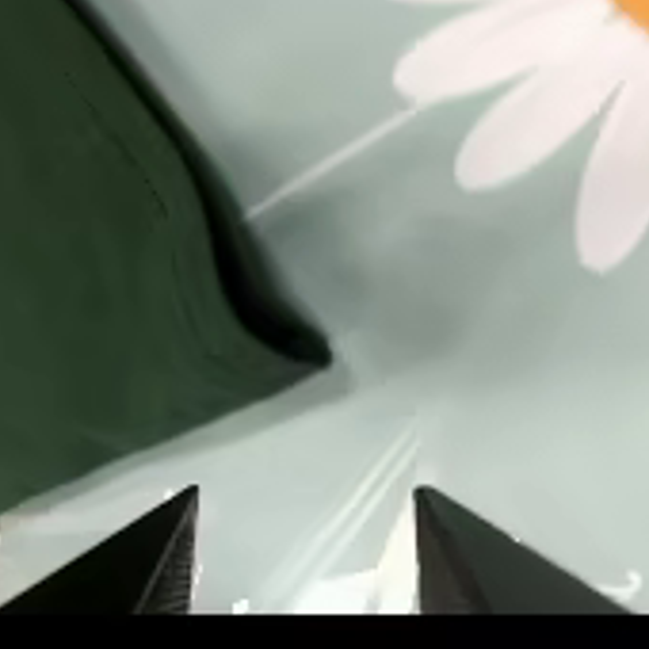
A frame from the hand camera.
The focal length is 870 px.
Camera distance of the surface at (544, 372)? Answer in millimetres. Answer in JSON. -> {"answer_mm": 201}
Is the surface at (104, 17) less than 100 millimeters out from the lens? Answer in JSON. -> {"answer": false}
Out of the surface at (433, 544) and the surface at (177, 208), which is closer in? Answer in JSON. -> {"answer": "surface at (433, 544)"}
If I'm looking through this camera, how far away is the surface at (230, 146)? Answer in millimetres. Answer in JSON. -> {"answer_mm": 211}
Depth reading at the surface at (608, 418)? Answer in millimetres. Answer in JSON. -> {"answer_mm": 199}
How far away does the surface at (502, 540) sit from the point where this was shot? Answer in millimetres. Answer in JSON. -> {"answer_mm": 161}
